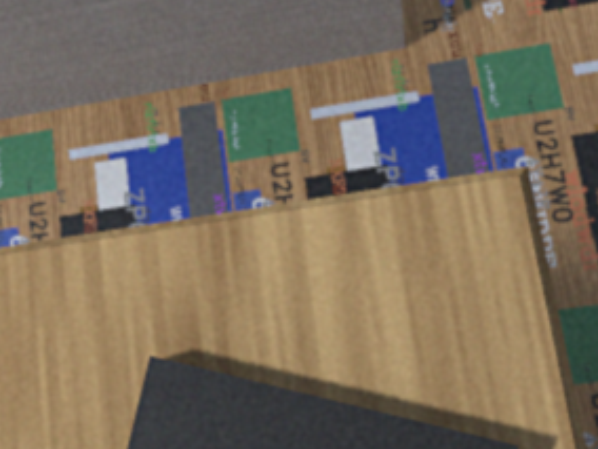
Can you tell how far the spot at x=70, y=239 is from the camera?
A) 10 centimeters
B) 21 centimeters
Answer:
B
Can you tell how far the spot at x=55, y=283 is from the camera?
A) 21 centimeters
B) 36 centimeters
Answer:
A
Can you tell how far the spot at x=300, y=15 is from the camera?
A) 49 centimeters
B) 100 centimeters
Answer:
B
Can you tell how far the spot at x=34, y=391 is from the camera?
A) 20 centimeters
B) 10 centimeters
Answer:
A
